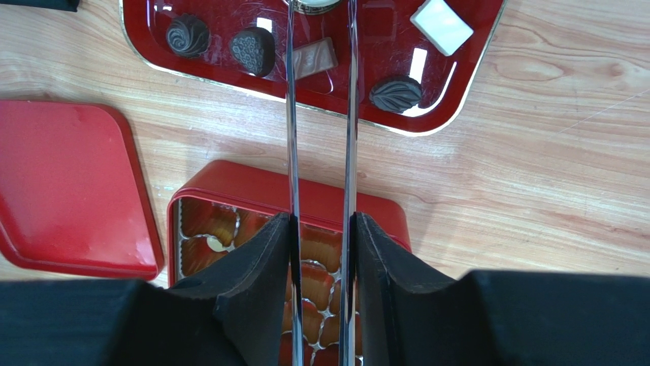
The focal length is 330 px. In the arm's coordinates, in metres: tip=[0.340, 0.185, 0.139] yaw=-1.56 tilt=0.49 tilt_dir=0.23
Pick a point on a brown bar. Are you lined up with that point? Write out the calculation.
Brown bar: at (317, 57)
Spot straight below the gripper: (339, 143)
Gap right in the image ≈ -0.014 m
Gap up in the image ≈ 0.065 m
Image right, in the arm's axes = (cos(yaw), sin(yaw)) = (cos(-1.56), sin(-1.56)) = (0.011, -1.000)
Image up, in the arm's axes = (-sin(yaw), cos(yaw)) = (1.000, 0.011)
Move = gap right * image right + gap up * image up = -0.014 * (0.011, -1.000) + 0.065 * (1.000, 0.011) = (0.065, 0.015) m
Goal = tip + move = (0.340, 0.185) + (0.065, 0.015) = (0.405, 0.200) m
Distance to move = sqrt(0.065^2 + 0.015^2) = 0.067 m
Lined up (within 0.02 m)? 0.067 >= 0.02, so no
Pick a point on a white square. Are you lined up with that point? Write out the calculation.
White square: at (441, 25)
Spot straight below the gripper: (339, 143)
Gap right in the image ≈ 0.064 m
Gap up in the image ≈ 0.083 m
Image right, in the arm's axes = (cos(yaw), sin(yaw)) = (cos(-1.56), sin(-1.56)) = (0.011, -1.000)
Image up, in the arm's axes = (-sin(yaw), cos(yaw)) = (1.000, 0.011)
Move = gap right * image right + gap up * image up = 0.064 * (0.011, -1.000) + 0.083 * (1.000, 0.011) = (0.084, -0.063) m
Goal = tip + move = (0.340, 0.185) + (0.084, -0.063) = (0.424, 0.122) m
Distance to move = sqrt(0.084^2 + (-0.063)^2) = 0.105 m
Lined up (within 0.02 m)? 0.105 >= 0.02, so no
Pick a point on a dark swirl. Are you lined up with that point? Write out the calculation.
Dark swirl: at (187, 36)
Spot straight below the gripper: (339, 143)
Gap right in the image ≈ -0.103 m
Gap up in the image ≈ 0.080 m
Image right, in the arm's axes = (cos(yaw), sin(yaw)) = (cos(-1.56), sin(-1.56)) = (0.011, -1.000)
Image up, in the arm's axes = (-sin(yaw), cos(yaw)) = (1.000, 0.011)
Move = gap right * image right + gap up * image up = -0.103 * (0.011, -1.000) + 0.080 * (1.000, 0.011) = (0.079, 0.104) m
Goal = tip + move = (0.340, 0.185) + (0.079, 0.104) = (0.419, 0.289) m
Distance to move = sqrt(0.079^2 + 0.104^2) = 0.131 m
Lined up (within 0.02 m)? 0.131 >= 0.02, so no
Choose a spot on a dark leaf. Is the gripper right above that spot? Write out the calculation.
Dark leaf: at (396, 93)
Spot straight below the gripper: (339, 143)
Gap right in the image ≈ 0.039 m
Gap up in the image ≈ 0.042 m
Image right, in the arm's axes = (cos(yaw), sin(yaw)) = (cos(-1.56), sin(-1.56)) = (0.011, -1.000)
Image up, in the arm's axes = (-sin(yaw), cos(yaw)) = (1.000, 0.011)
Move = gap right * image right + gap up * image up = 0.039 * (0.011, -1.000) + 0.042 * (1.000, 0.011) = (0.042, -0.039) m
Goal = tip + move = (0.340, 0.185) + (0.042, -0.039) = (0.382, 0.146) m
Distance to move = sqrt(0.042^2 + (-0.039)^2) = 0.057 m
Lined up (within 0.02 m)? 0.057 >= 0.02, so no
